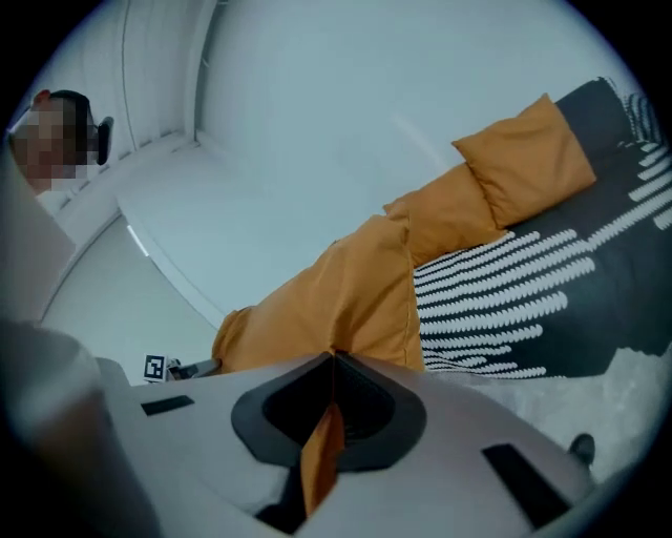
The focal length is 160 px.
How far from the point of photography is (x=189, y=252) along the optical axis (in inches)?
34.95

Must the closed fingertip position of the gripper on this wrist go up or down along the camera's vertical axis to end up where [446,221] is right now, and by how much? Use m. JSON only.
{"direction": "up", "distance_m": 0.270}

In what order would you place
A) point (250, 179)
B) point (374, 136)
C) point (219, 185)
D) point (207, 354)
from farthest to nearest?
point (250, 179)
point (219, 185)
point (207, 354)
point (374, 136)

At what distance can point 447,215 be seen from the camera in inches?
22.12

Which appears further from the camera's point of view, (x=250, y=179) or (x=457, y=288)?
(x=250, y=179)

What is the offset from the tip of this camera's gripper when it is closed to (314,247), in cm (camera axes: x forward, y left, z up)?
(131.2, 18.2, 28.3)

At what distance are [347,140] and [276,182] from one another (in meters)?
0.717

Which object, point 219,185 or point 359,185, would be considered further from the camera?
point 219,185

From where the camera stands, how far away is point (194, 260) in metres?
0.898

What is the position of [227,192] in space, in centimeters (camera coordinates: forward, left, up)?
(114.8, 95.0, 70.4)

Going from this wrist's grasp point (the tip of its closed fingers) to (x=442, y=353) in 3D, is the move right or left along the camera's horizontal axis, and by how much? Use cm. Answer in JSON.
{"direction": "right", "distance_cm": 39.4}

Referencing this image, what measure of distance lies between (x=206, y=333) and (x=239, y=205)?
106.7 centimetres

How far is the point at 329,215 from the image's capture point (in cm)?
120.4

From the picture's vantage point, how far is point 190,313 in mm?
922

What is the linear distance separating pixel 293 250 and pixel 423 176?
1.074 meters

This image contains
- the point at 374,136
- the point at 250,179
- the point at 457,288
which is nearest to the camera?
the point at 457,288

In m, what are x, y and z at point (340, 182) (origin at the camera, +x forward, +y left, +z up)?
(0.960, -0.036, 0.597)

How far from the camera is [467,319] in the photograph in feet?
1.336

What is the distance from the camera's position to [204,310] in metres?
0.849

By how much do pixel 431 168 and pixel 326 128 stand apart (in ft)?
2.090

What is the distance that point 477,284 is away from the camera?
445mm

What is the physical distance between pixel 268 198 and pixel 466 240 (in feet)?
5.002

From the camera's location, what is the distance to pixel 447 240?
23.87 inches

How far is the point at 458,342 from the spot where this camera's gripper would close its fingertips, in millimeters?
543

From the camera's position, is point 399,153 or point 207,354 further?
point 207,354

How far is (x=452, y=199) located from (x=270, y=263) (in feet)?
3.944

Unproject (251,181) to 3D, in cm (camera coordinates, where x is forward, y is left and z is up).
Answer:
(131.2, 81.6, 89.2)
